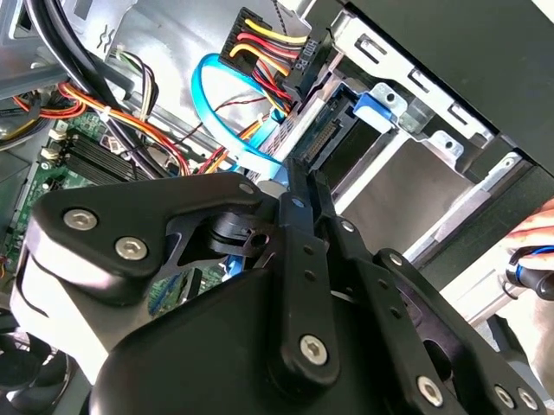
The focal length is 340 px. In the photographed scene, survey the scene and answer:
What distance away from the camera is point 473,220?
6.07 inches

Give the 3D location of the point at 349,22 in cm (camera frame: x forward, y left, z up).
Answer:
(12.0, -2.6, 6.5)

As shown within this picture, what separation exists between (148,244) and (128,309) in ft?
0.046

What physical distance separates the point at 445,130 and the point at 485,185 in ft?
0.101

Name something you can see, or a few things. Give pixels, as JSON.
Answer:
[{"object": "blue flat cable", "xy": [199, 92]}]

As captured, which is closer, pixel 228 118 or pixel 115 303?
pixel 115 303

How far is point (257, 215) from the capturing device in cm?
11.4

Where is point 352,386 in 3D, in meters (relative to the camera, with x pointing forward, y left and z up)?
(0.068, -0.015, -0.037)

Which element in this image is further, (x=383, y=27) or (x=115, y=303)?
(x=383, y=27)

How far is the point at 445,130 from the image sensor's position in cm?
15.0

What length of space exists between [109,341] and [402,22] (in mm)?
126

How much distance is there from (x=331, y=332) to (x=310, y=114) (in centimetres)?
11.1

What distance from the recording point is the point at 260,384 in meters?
0.061

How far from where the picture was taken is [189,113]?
30.5cm

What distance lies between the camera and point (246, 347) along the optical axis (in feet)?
0.218

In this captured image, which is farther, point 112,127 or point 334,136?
point 112,127

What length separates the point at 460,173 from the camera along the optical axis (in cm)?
15.3

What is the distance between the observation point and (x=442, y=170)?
19.8 cm
